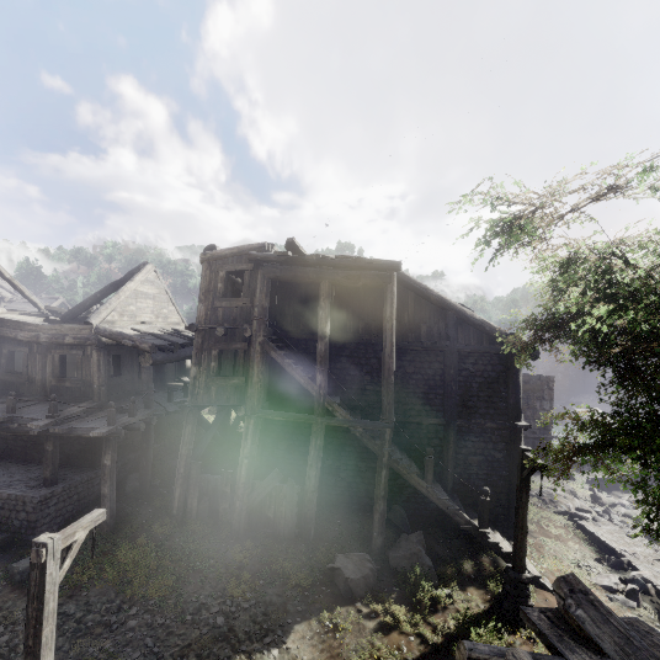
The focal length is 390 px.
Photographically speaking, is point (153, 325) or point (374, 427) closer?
point (374, 427)

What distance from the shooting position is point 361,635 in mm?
9852

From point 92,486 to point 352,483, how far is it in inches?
386

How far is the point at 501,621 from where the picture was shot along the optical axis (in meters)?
10.9

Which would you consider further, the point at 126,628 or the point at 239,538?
the point at 239,538

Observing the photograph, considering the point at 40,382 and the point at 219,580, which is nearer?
the point at 219,580

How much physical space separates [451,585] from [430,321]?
29.5 ft

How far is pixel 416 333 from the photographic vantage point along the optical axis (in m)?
15.7

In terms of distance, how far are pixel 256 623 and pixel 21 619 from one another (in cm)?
588

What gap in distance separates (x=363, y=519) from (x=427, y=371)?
6165 mm

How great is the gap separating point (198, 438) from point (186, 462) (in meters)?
5.74

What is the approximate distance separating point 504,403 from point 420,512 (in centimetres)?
533

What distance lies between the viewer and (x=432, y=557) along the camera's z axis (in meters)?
13.2

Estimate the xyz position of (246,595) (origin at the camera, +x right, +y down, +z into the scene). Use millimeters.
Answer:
(-2297, 7342, 10471)

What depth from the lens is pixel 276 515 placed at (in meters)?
13.2

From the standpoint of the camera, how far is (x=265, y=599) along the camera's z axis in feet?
34.9

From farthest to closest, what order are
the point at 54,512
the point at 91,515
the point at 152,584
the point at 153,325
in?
the point at 153,325 > the point at 54,512 > the point at 152,584 > the point at 91,515

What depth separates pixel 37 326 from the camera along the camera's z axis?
15.5 m

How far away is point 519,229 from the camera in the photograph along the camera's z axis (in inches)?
283

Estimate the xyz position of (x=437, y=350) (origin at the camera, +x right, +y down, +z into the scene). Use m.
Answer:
(4.20, 0.85, 15.57)

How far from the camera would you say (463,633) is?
33.6 ft

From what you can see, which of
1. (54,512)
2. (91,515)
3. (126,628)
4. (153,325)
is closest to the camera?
(91,515)

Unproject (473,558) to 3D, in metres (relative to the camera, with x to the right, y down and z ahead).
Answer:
(4.96, 7.97, 13.52)
